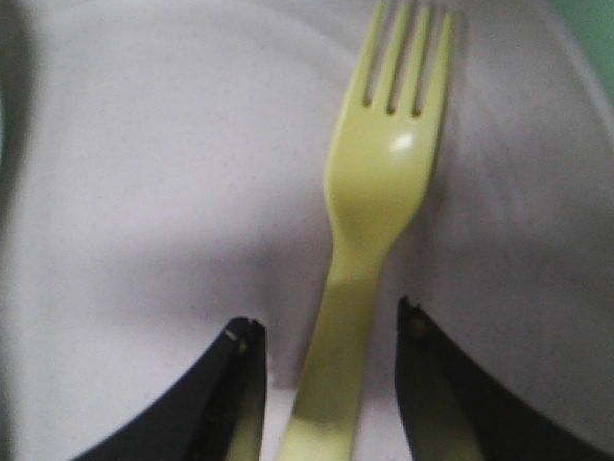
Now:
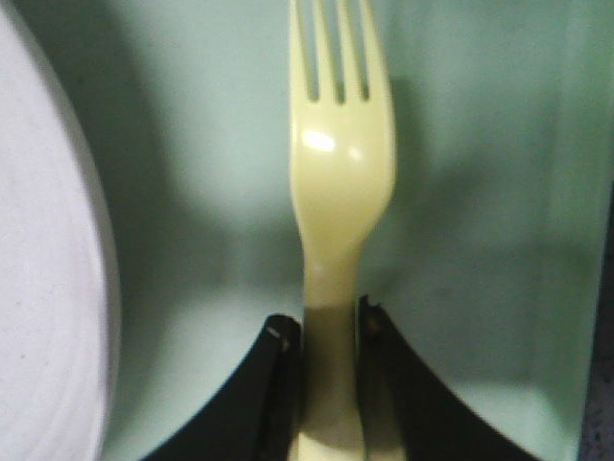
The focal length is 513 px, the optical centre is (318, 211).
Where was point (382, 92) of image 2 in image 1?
moved
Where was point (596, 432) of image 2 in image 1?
out of view
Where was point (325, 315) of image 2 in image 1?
moved
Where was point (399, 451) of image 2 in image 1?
on the gripper
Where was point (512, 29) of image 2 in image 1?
out of view
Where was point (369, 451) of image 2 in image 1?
on the gripper
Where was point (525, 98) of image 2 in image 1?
out of view
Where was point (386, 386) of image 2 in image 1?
on the gripper
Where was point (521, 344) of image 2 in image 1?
out of view
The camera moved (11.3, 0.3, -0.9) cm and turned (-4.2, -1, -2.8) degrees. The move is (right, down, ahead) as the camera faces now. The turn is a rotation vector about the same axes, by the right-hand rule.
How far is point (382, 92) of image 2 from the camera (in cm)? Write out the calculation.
In image 1: it moved, so can't triangulate
Depth by eye ≈ 11.1 cm
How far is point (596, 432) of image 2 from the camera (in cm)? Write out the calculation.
In image 1: out of view, so can't triangulate
Depth by eye ≈ 14.0 cm
